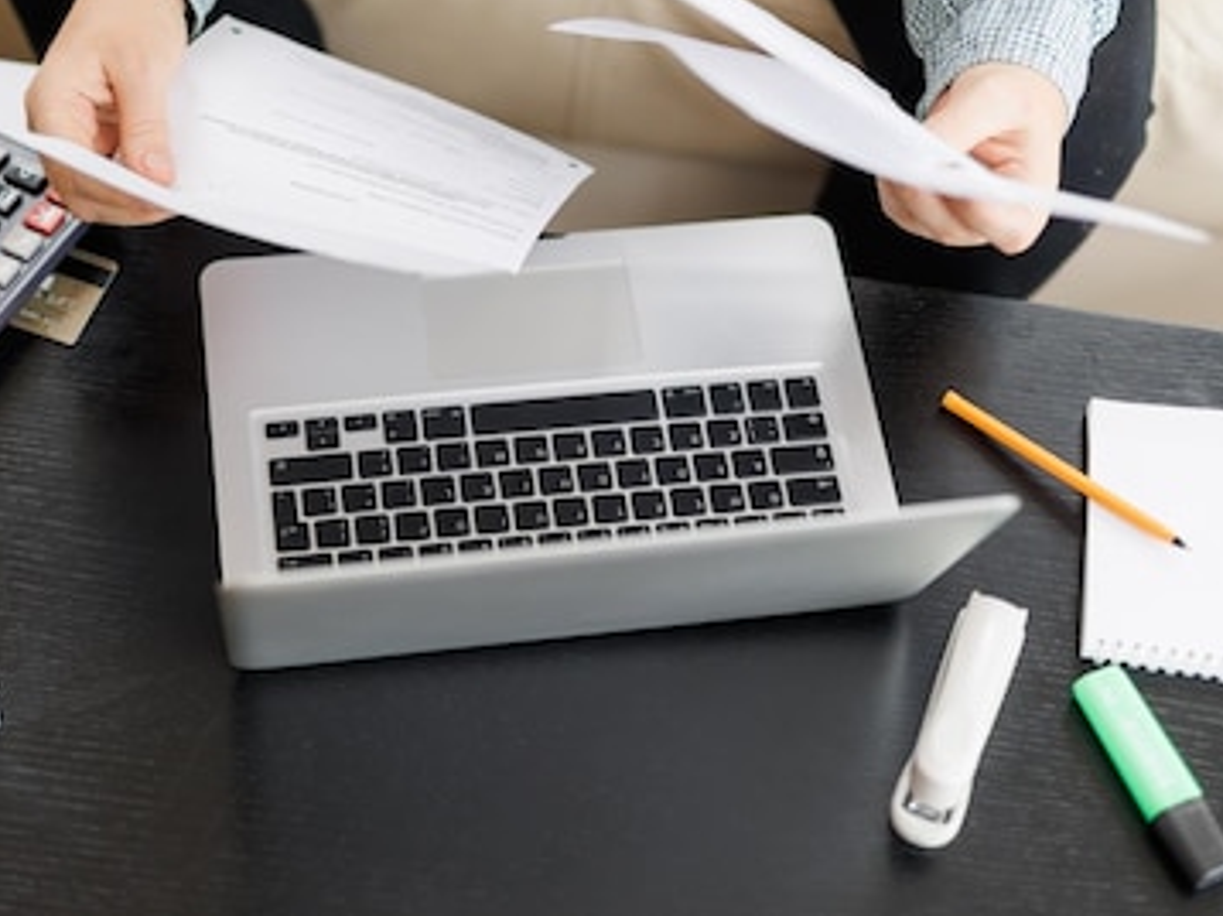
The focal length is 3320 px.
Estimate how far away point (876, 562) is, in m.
1.451
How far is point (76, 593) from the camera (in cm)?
148.5
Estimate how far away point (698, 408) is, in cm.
153.2
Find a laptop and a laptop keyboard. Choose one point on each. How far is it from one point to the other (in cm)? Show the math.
Laptop: pixel (551, 449), depth ≈ 151.2 cm
Laptop keyboard: pixel (548, 469), depth ≈ 150.5 cm
Offset across the image ≈ 0.9 cm
Depth offset = 151.2 − 150.5 = 0.7 cm
Total distance = √(offset across the image² + depth offset²) = √(0.9² + 0.7²) = 1.1 cm
